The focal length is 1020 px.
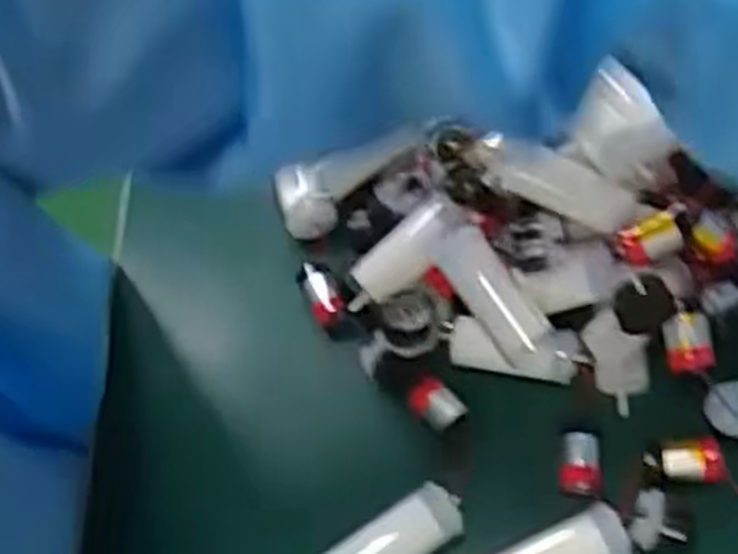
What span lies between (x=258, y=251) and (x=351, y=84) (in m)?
0.247

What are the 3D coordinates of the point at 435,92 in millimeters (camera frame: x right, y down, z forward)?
(15, -41, 225)

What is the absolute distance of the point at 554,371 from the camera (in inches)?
15.59

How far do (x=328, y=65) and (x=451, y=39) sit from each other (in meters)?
0.026

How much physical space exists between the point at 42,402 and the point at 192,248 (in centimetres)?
15.7

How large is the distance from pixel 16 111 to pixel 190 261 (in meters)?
0.247

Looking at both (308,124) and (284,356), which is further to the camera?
(284,356)

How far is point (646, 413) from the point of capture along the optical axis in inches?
15.47

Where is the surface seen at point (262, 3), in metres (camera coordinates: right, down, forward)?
(-0.021, -0.055, 0.207)

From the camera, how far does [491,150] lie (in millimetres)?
382

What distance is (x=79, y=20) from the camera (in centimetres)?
20.2

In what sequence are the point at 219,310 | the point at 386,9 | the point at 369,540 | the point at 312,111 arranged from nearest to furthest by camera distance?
the point at 386,9 → the point at 312,111 → the point at 369,540 → the point at 219,310

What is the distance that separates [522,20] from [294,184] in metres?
0.230

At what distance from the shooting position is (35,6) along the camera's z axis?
19.6 centimetres

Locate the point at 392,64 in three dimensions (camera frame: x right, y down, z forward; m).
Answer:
(0.005, -0.046, 0.218)

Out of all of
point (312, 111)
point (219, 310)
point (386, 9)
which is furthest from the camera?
point (219, 310)

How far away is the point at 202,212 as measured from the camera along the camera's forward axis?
17.73 inches

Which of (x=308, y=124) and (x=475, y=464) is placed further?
(x=475, y=464)

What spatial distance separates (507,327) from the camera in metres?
0.363

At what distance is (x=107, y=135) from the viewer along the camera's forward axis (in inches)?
9.45

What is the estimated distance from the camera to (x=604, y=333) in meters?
0.365

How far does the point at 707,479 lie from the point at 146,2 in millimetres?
260

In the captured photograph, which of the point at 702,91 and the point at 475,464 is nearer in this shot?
the point at 702,91
